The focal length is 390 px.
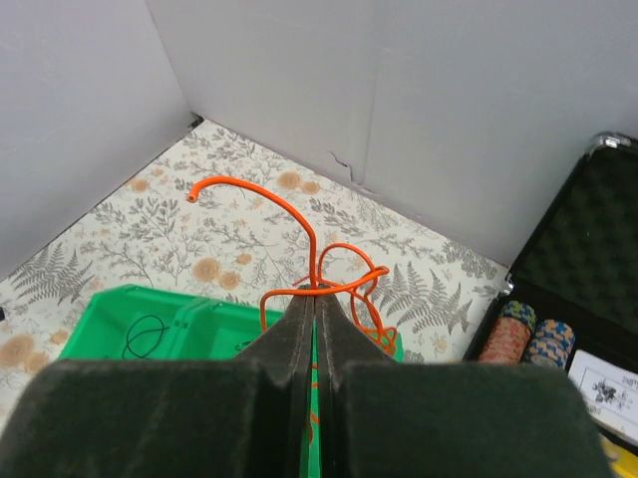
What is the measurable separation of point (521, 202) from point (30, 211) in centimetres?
72.1

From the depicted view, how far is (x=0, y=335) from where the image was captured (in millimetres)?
526

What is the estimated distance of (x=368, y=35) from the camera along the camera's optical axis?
0.44 meters

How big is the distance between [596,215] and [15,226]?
2.578ft

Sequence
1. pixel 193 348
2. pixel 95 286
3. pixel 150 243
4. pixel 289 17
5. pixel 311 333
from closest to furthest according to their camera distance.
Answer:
pixel 311 333 → pixel 193 348 → pixel 289 17 → pixel 95 286 → pixel 150 243

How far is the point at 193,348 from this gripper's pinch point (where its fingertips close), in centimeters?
34.5

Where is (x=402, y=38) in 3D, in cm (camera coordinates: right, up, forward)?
(8.9, 22.2, 42.0)

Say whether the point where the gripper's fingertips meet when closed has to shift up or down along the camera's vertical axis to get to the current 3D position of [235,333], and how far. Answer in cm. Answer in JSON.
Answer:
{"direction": "down", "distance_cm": 9.6}

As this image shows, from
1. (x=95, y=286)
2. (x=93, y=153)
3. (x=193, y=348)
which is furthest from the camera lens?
(x=93, y=153)

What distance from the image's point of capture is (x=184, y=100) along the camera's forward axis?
0.77 metres

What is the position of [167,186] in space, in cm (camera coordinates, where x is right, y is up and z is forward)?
(-25.7, 9.6, 66.4)

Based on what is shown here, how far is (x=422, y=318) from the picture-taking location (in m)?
0.51

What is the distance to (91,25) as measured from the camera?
22.22 inches

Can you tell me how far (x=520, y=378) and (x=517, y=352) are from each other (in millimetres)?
461

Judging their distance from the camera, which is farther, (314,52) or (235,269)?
(235,269)

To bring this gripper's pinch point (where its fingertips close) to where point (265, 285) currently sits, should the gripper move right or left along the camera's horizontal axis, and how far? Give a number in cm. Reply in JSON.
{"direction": "left", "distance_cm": 7.3}

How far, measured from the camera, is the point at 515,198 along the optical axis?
47.5 cm

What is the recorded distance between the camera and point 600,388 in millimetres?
420

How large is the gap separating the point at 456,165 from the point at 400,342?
0.761 ft

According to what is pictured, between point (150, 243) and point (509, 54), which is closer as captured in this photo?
point (509, 54)

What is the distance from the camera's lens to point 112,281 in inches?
22.18

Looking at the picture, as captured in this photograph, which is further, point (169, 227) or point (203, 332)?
point (169, 227)

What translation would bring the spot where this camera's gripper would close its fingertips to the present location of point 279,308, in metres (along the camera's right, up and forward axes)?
(-0.052, -0.068, 0.376)

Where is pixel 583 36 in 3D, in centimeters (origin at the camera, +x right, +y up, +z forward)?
(22.2, 17.4, 32.5)

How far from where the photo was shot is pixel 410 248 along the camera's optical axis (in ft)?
1.86

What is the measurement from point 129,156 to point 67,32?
22.4cm

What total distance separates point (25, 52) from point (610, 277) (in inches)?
30.22
